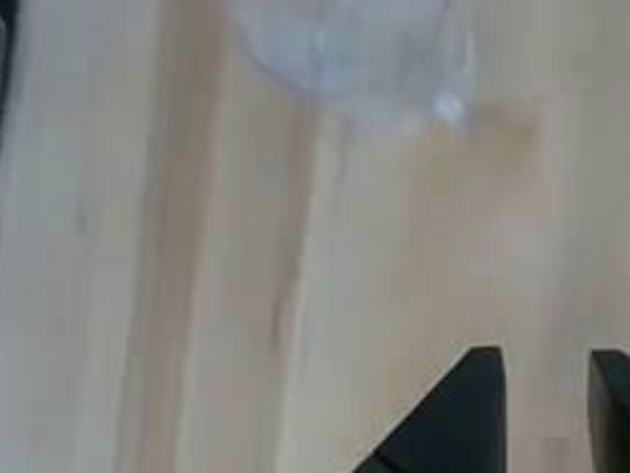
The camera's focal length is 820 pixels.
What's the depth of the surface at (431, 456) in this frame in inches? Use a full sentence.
The z-distance from the camera to the surface at (431, 456) is 2.9in.

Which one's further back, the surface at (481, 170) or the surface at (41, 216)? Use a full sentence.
Between the surface at (481, 170) and the surface at (41, 216), the object deeper in the scene is the surface at (41, 216).

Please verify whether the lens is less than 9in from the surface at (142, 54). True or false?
False

